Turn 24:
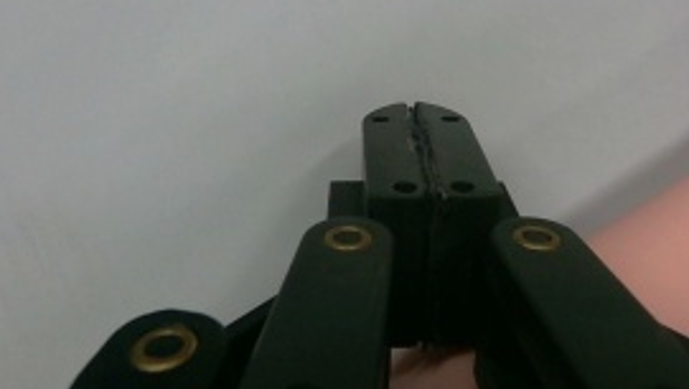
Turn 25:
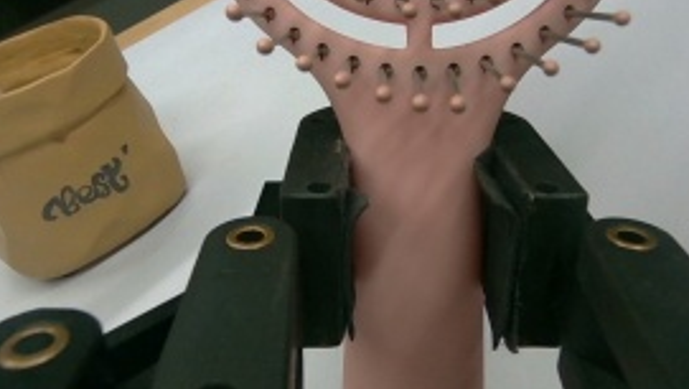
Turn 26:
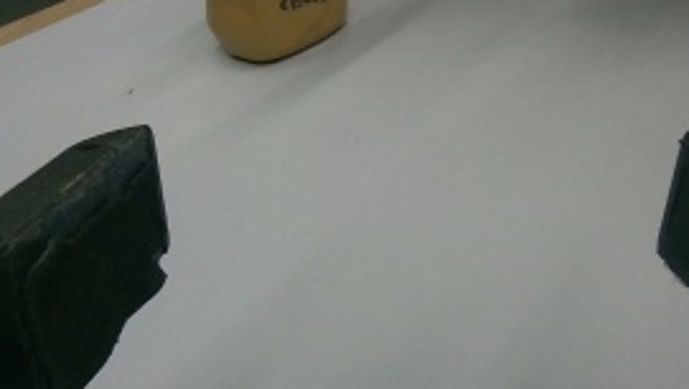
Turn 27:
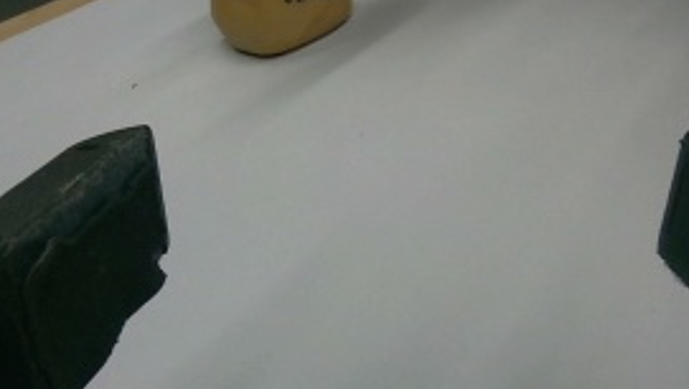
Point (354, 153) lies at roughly 243 millimetres from the camera.
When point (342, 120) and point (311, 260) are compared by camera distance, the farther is point (342, 120).
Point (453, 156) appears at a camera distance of 232 millimetres.
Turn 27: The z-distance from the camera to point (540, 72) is 270 millimetres.
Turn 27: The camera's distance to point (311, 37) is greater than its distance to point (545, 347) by 156 millimetres.
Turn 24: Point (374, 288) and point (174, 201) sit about 67 millimetres from each other.
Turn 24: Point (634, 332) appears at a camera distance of 59 millimetres.
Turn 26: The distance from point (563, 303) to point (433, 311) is 41 millimetres.
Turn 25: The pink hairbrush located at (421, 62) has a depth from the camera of 88 millimetres.
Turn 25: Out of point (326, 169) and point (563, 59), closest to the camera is point (326, 169).
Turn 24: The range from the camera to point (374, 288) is 68 millimetres.
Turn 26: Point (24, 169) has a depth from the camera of 274 millimetres.
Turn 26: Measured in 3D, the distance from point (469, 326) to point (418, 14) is 231 millimetres.
